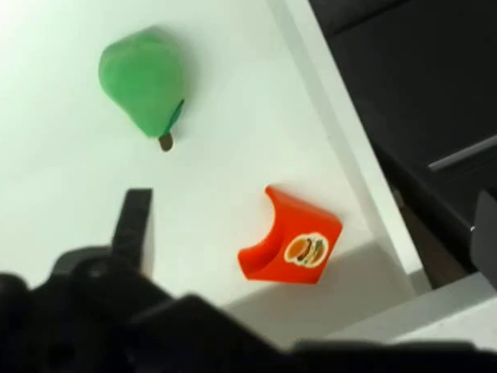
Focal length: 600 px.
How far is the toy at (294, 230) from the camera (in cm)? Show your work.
True size ≈ 7.7 cm
Edge pixels: (273, 282), (307, 201)
Size in the image = √((307 - 273)² + (282 - 201)²) = 88 px
Distance = focal length · true size / size in the image = 600 · 7.7 / 88 = 52.5 cm
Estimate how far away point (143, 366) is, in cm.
9.5
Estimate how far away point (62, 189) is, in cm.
51.8
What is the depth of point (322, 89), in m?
0.406
